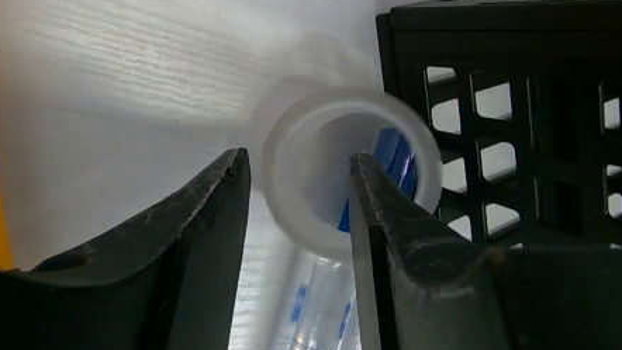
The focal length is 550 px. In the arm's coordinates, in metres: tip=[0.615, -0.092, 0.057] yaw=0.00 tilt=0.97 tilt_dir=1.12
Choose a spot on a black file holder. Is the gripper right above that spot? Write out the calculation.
Black file holder: at (610, 125)
Going straight down, the gripper lands at: (254, 152)
Gap right in the picture ≈ 0.061 m
Gap up in the picture ≈ 0.012 m
Picture right, in the arm's axes = (cos(yaw), sin(yaw)) = (cos(0.00), sin(0.00)) = (1.000, 0.000)
Picture up, in the arm's axes = (-sin(yaw), cos(yaw)) = (0.000, 1.000)
Move = gap right * picture right + gap up * picture up = 0.061 * (1.000, 0.000) + 0.012 * (0.000, 1.000) = (0.061, 0.012) m
Goal = tip + move = (0.615, -0.092) + (0.061, 0.012) = (0.676, -0.080) m
Length of the move = sqrt(0.061^2 + 0.012^2) = 0.062 m
Lined up (within 0.02 m)? 0.062 >= 0.02, so no
